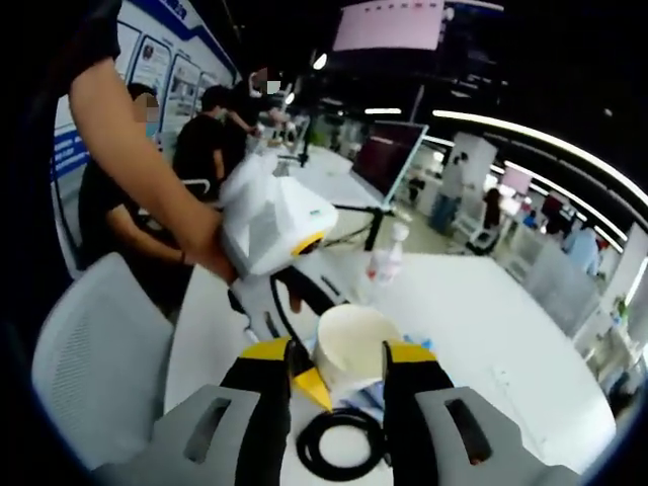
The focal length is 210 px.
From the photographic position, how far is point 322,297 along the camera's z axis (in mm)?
197

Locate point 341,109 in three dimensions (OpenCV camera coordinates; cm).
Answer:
(19.7, -328.8, 443.8)

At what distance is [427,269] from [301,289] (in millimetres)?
528

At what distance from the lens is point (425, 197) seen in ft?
12.731

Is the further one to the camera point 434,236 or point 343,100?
point 343,100

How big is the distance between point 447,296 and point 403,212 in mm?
3556

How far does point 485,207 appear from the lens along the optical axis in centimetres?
224.4

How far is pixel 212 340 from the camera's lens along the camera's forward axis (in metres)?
0.267

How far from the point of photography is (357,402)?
23.5 cm

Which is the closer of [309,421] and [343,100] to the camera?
[309,421]

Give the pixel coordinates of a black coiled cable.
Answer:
[339,446]

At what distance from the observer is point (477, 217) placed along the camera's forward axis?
7.740 feet

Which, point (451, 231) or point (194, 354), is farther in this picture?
point (451, 231)

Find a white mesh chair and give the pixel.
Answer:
(96, 354)

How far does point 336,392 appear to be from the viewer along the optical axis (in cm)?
14.4

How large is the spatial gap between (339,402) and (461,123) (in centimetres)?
572.1

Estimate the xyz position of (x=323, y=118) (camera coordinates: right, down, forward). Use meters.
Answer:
(-0.245, -3.092, 4.574)

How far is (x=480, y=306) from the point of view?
501mm

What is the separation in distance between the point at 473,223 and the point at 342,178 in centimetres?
249.6
